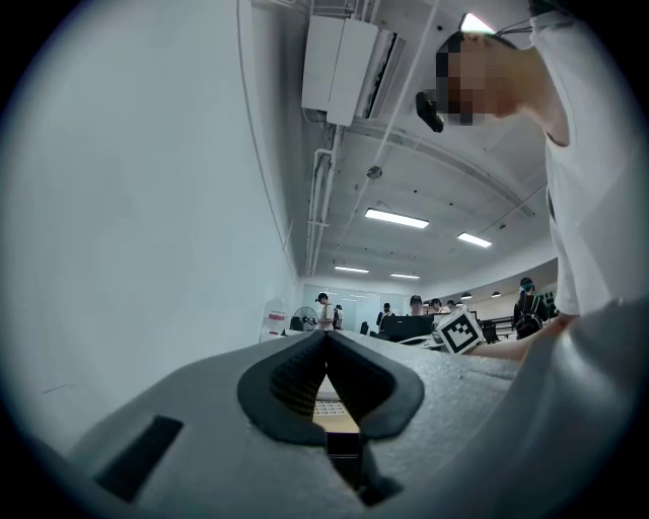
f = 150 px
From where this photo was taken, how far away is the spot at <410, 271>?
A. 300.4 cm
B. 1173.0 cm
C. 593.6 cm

C.

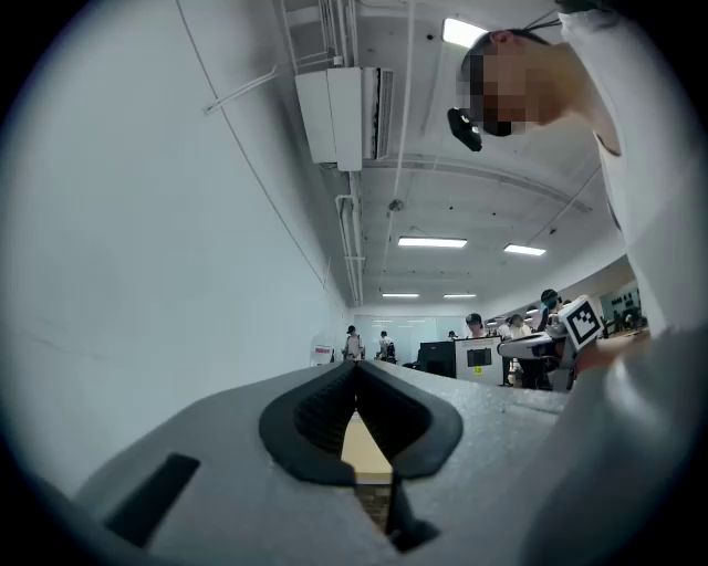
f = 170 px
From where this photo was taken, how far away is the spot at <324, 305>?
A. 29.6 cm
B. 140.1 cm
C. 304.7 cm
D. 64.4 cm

C.

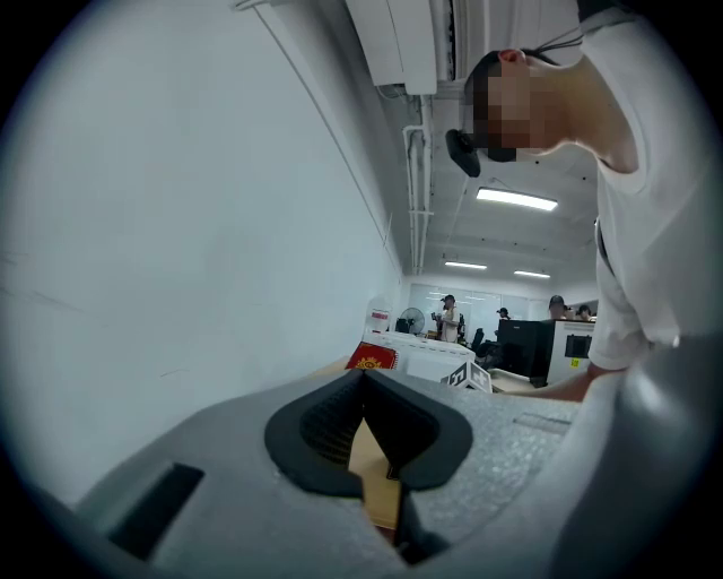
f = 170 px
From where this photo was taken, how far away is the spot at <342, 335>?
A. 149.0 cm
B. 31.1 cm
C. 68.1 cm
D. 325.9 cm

A.

